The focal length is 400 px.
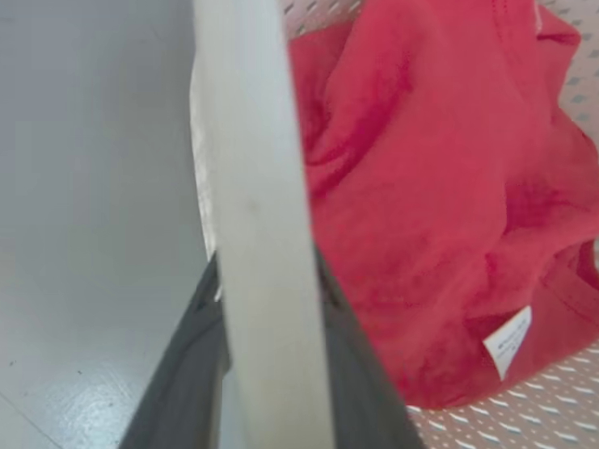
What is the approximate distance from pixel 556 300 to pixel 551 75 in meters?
0.108

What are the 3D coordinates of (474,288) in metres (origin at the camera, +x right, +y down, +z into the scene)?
(0.069, 0.026, 0.163)

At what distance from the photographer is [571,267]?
0.666 feet

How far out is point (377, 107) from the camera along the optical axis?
0.153 m

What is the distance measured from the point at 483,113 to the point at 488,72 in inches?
0.66

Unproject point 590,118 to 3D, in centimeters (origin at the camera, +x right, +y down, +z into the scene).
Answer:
(15.2, -5.6, 20.8)

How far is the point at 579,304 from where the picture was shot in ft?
0.666

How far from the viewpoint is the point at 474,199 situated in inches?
5.85

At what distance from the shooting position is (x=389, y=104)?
0.153m

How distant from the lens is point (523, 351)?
7.60 inches

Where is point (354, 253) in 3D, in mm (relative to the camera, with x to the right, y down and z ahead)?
(20, 11, 152)

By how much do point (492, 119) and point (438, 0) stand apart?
50mm

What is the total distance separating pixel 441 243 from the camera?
0.483 ft

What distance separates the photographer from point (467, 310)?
0.555 feet

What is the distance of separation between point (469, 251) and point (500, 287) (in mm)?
26

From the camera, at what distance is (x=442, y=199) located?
5.81 inches

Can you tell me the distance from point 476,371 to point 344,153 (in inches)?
4.47

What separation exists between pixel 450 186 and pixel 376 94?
45 millimetres
